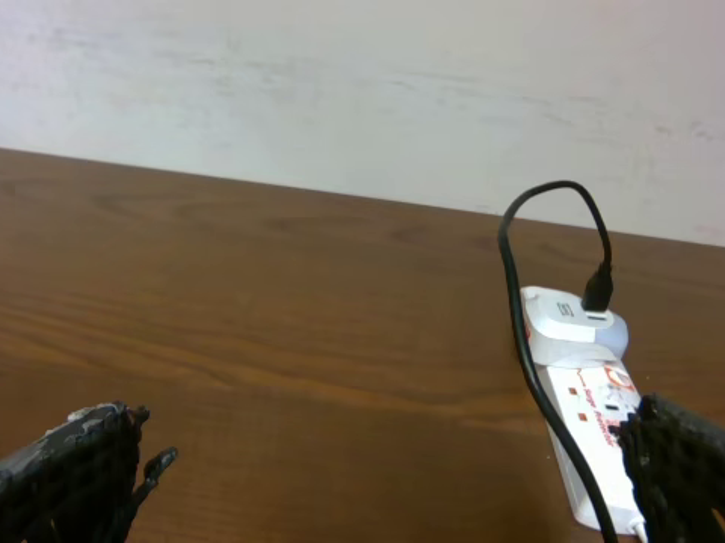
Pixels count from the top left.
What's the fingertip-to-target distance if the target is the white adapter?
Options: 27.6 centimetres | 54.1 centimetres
27.6 centimetres
